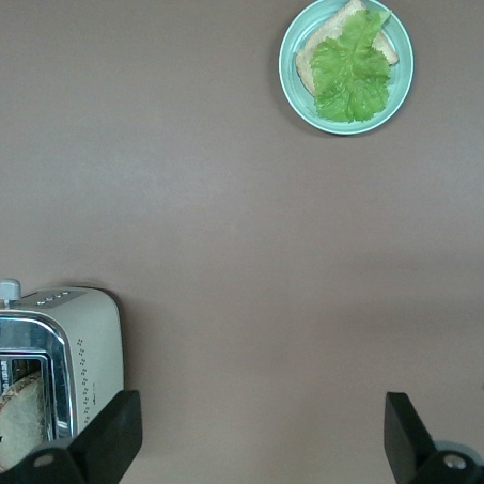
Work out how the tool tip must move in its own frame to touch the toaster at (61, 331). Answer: Left by 266 millimetres, down by 53 millimetres, forward by 331 millimetres.
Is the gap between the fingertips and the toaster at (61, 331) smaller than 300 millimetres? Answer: No.
